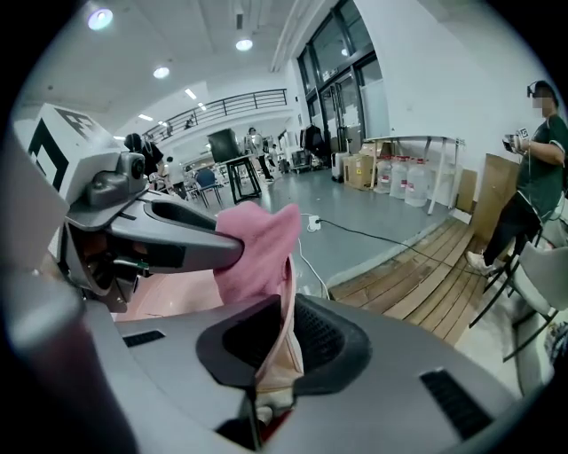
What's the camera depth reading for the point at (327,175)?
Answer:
10.1 ft.
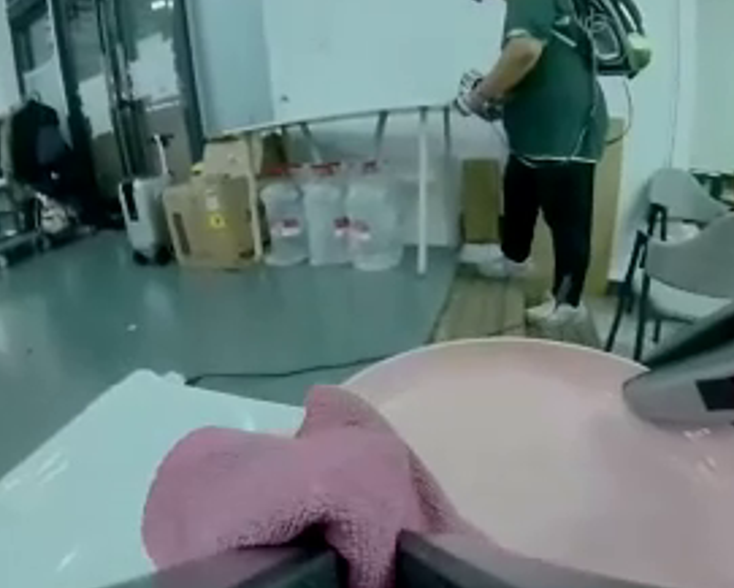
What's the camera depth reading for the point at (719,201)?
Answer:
6.0 ft.
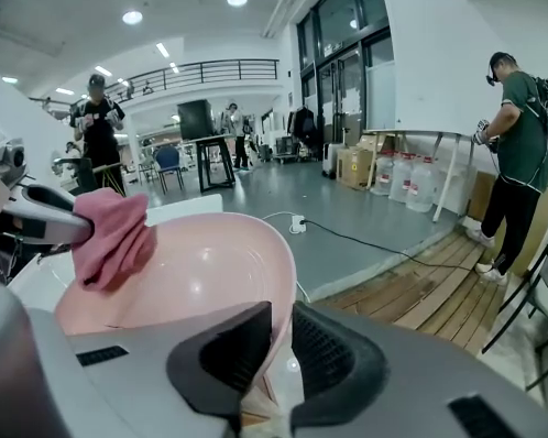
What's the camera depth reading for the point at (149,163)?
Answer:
13.9 ft.
